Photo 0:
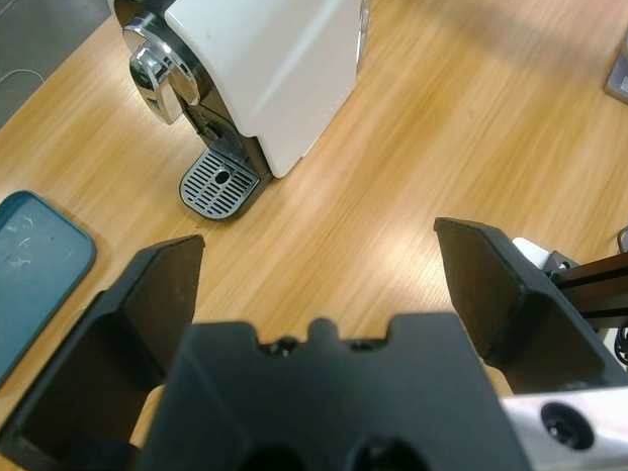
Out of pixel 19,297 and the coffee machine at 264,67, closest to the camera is the coffee machine at 264,67.
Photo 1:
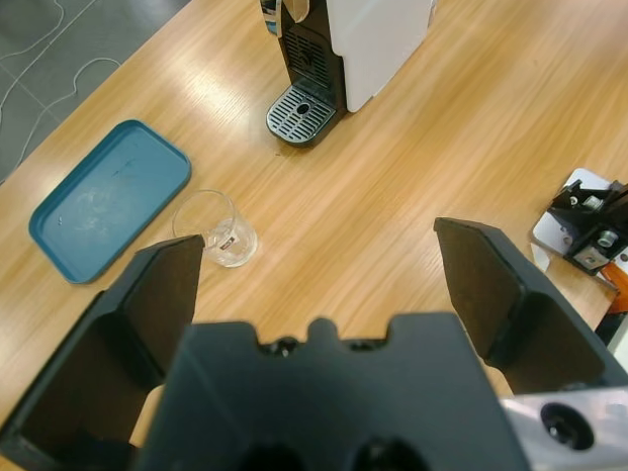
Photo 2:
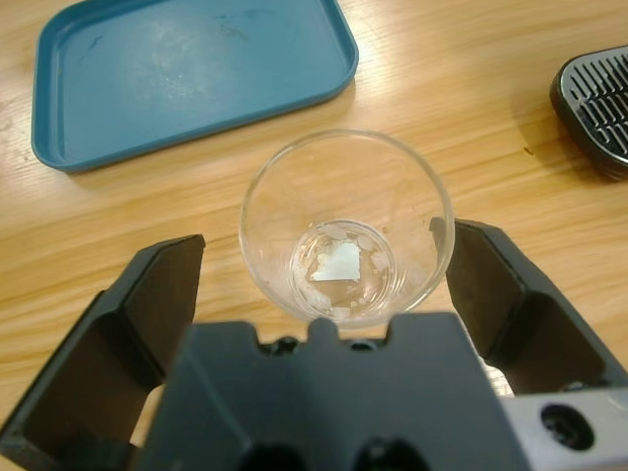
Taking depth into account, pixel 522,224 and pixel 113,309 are 206 mm apart.
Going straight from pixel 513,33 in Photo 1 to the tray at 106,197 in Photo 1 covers 649 mm.
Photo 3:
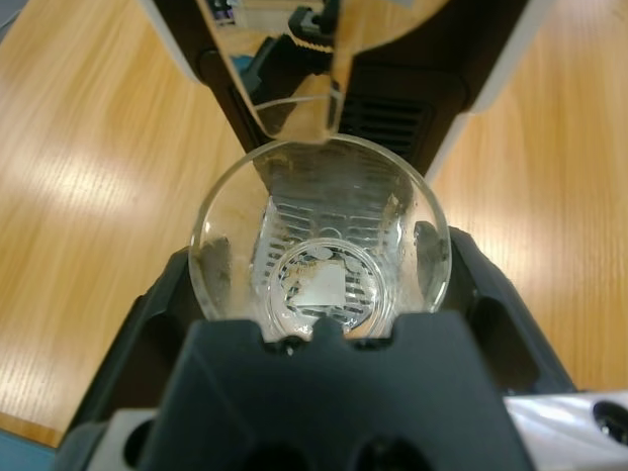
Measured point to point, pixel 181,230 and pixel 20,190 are 143 mm apart.
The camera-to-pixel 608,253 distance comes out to 188 mm.
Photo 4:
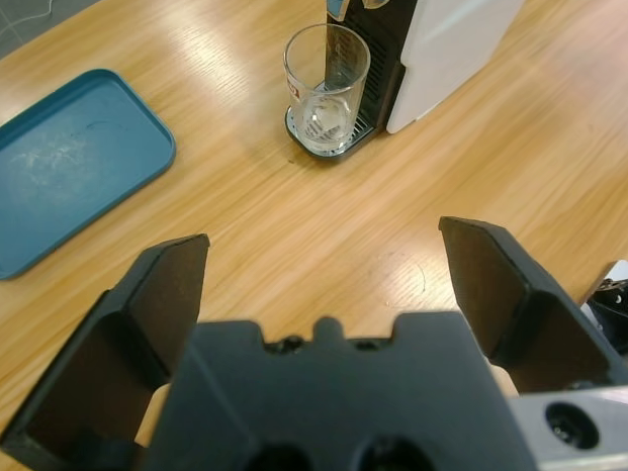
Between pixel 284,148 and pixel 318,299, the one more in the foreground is pixel 318,299.
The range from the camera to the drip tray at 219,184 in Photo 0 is 371 mm.
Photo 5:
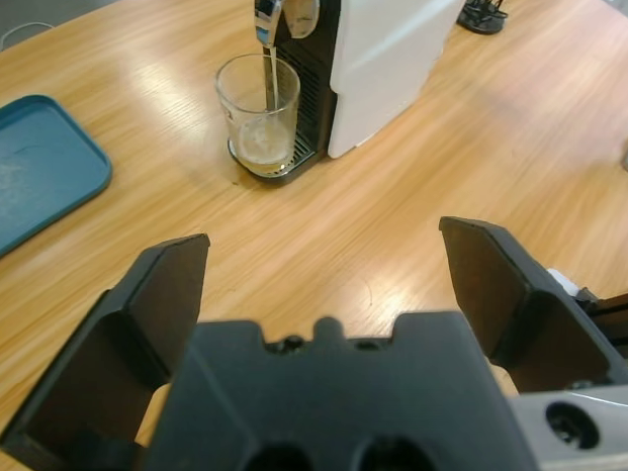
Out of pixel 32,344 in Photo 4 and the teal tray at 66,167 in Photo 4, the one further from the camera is the teal tray at 66,167 in Photo 4.
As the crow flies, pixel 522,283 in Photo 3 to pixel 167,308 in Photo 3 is 202 mm.
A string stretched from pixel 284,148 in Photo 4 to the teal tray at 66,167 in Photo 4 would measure 244 mm.
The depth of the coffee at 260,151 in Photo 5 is 306 mm.
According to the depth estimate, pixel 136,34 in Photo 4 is 409 mm from the camera.
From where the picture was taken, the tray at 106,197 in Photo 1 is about 461 mm away.
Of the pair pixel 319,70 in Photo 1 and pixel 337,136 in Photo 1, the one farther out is pixel 337,136 in Photo 1.
